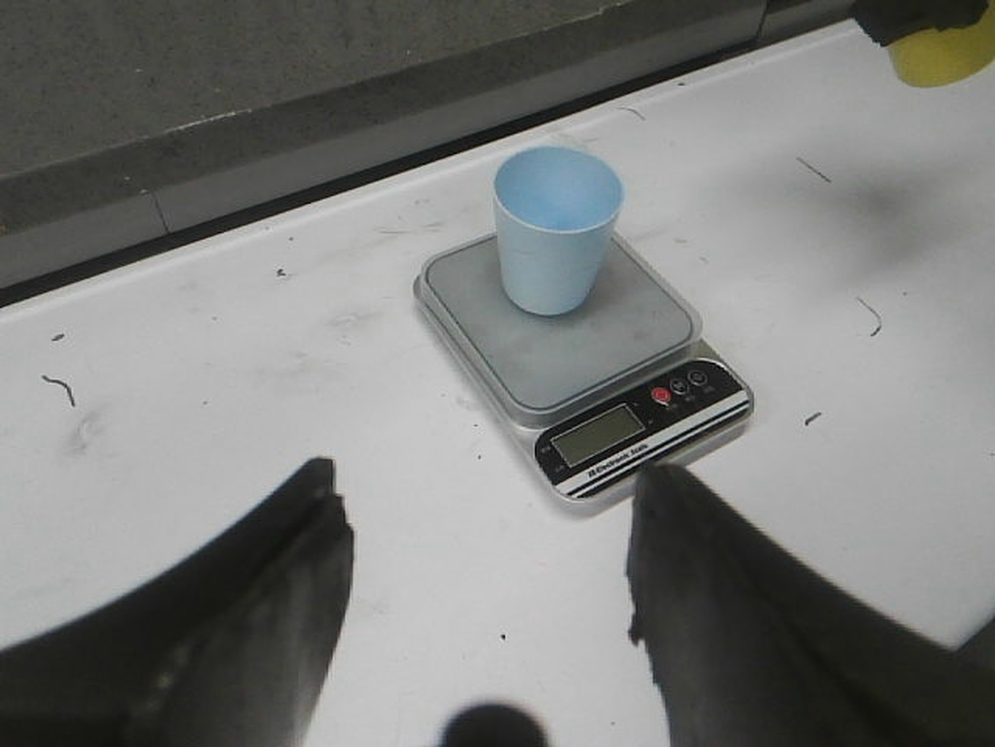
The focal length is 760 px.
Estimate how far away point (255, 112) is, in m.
0.515
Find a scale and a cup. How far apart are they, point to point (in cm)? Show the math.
Scale: at (610, 388), depth ≈ 45.4 cm
Cup: at (557, 195), depth ≈ 46.9 cm
Difference across the image ≈ 12.2 cm
Depth difference = 46.9 − 45.4 = 1.5 cm
Distance = √(difference across the image² + depth difference²) = √(12.2² + 1.5²) = 12.3 cm
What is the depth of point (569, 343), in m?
0.467
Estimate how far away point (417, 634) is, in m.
0.388
